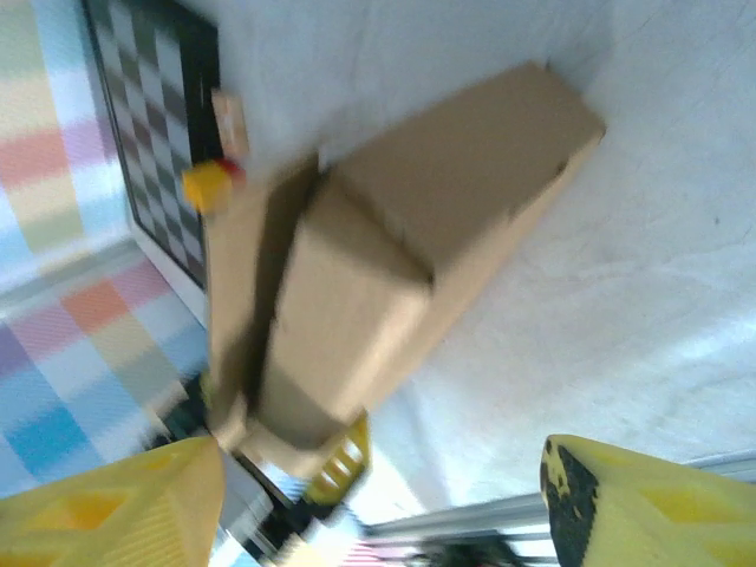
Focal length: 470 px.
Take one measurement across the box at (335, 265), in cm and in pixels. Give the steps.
True size ≈ 23.3 cm
Endpoints: (211, 399), (521, 66)
Size in the image = √((521 − 211)² + (399 − 66)²) = 455 px
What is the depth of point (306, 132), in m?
0.41
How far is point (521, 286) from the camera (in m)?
0.33
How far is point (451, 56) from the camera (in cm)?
28.5
